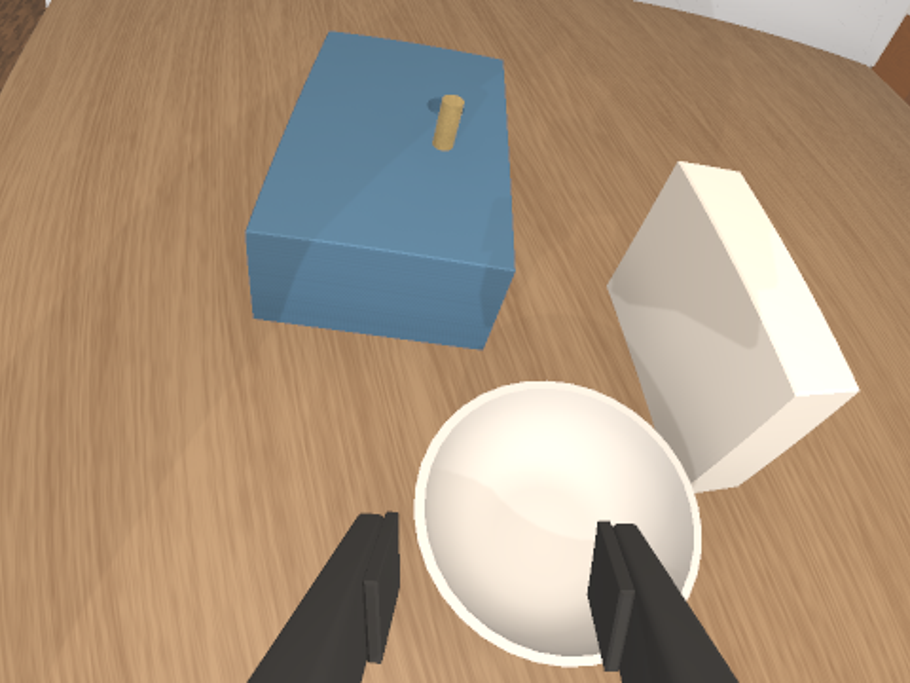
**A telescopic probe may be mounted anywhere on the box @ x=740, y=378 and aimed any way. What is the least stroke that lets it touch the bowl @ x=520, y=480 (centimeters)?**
1.2

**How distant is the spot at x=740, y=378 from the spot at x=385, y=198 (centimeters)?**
13.6

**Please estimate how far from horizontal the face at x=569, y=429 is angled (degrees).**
52

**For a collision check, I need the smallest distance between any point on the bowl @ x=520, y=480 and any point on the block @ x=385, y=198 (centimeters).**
3.2

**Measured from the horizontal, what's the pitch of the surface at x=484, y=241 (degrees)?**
0

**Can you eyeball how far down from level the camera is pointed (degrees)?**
53

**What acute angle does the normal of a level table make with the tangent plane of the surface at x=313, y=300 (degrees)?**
0

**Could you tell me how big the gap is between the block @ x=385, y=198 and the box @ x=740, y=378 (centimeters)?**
5.9

